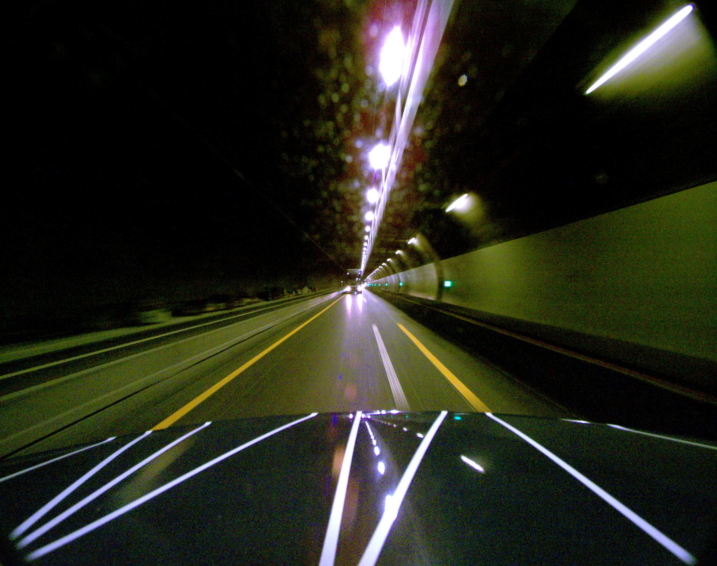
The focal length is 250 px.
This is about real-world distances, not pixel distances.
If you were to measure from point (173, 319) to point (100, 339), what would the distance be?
4738 millimetres

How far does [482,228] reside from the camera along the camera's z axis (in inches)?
426

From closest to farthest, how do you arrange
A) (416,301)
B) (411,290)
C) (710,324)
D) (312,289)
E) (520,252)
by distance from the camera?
(710,324), (520,252), (416,301), (411,290), (312,289)

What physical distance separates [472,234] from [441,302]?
7421mm

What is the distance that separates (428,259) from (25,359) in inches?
802

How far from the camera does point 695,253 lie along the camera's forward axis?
4511 millimetres

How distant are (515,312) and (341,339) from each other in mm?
6809

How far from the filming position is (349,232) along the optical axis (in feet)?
102

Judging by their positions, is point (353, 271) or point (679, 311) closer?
point (679, 311)

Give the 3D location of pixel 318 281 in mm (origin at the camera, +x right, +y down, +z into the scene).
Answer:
(-10521, -1174, 64023)

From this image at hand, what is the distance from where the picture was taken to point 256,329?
26.6ft

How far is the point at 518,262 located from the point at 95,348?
14.3 m

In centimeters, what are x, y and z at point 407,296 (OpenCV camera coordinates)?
(513, 121, 2734)

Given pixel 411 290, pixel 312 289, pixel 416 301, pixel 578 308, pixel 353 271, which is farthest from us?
pixel 312 289

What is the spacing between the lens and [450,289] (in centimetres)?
1693

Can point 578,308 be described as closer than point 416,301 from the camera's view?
Yes

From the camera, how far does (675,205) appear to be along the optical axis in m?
4.61

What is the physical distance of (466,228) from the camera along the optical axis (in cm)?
1209

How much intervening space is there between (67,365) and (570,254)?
43.3 feet

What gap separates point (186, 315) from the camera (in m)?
13.6

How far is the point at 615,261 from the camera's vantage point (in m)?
5.93

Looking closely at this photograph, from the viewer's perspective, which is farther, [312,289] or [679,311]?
[312,289]

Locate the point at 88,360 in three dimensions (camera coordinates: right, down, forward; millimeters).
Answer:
(-6714, 1852, 6224)
